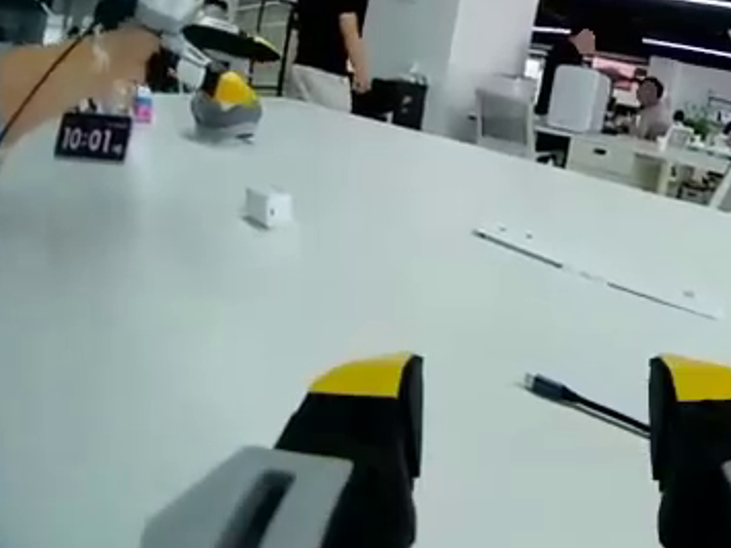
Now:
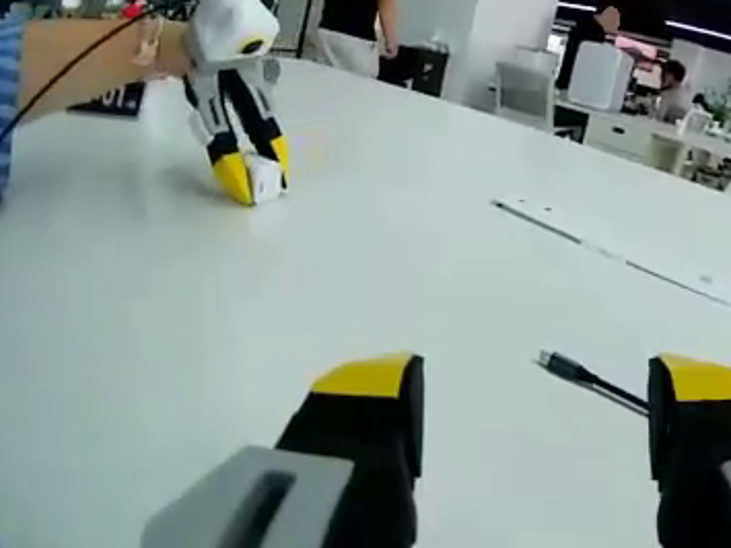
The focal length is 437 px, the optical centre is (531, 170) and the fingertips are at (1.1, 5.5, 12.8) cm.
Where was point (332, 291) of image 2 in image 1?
[320, 320]
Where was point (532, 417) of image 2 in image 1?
[523, 436]
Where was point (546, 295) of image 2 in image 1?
[529, 320]
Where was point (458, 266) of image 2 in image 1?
[441, 295]
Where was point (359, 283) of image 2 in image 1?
[345, 312]
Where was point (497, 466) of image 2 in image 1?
[487, 485]
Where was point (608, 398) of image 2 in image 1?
[593, 416]
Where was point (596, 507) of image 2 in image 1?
[587, 522]
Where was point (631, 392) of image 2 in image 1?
[616, 409]
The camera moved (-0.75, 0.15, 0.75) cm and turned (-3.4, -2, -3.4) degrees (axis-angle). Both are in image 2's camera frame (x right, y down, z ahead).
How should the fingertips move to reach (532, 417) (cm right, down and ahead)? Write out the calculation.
Same point in image 1: (523, 436)
Lens distortion: too large to triangulate
Estimated depth ≈ 20.1 cm
Right of the camera ≈ 0.0 cm
Down from the camera ≈ 12.8 cm
From the fingertips = (right, down, depth) - fingertips = (0.0, 12.8, 20.1) - (1.1, 5.5, 12.8) = (-1.1, 7.3, 7.3) cm
Between the fingers? no
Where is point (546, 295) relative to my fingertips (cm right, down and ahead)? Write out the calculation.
Same point in image 1: (529, 320)
Lens distortion: small
Without the rotation = (529, 320) rotated by (3.4, 2, 3.4) degrees = (536, 292)
Parallax in x = 536 - 546 = -10 px
Pixels from centre = 536 - 531 = 5 px
Depth = (focal length · move right - pixels from centre · move ahead) / parallax = (437 · (-0.75) - 5 · 0.75) / (-10) = (-327.75 - 3.75) / (-10) = -331.5 / (-10) = 33.1 cm
Right of the camera ≈ 1.2 cm
Down from the camera ≈ 9.8 cm
From the fingertips = (right, down, depth) - fingertips = (1.2, 9.8, 33.1) - (1.1, 5.5, 12.8) = (0.1, 4.3, 20.3) cm
Between the fingers? no
